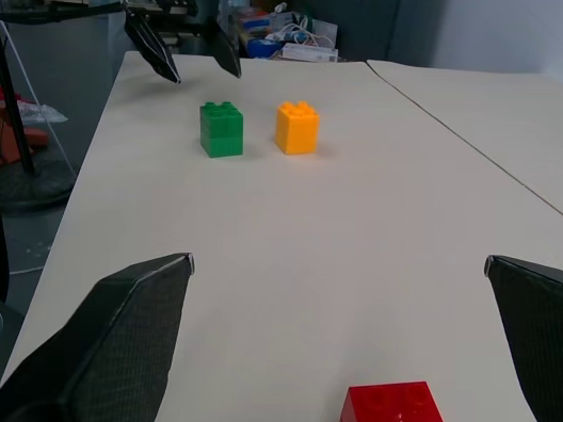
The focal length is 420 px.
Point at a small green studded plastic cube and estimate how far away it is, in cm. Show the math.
Pixel: (221, 119)
Opposite edges: (221, 103), (221, 156)
Size in pixels = 156 - 103 = 53 px
True size: about 4.5 cm
Depth = focal length * true size / size in pixels = 420 * 4.5 / 53 = 35.7 cm
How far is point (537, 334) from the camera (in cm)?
7.9
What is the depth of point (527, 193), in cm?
38.7
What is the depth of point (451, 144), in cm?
46.8
